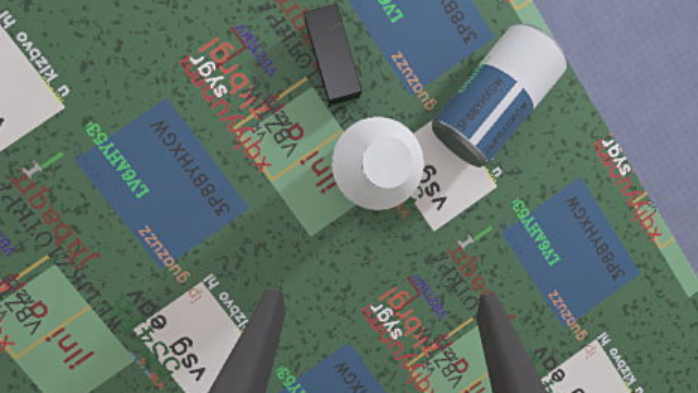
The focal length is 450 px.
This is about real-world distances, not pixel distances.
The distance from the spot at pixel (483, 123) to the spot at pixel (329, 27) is 16.0 cm.
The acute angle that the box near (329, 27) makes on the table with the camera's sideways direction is 74 degrees.
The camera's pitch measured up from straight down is 4 degrees.
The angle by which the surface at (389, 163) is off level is 0 degrees.
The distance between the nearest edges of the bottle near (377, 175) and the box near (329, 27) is 3.2 cm.
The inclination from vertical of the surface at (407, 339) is 90 degrees.
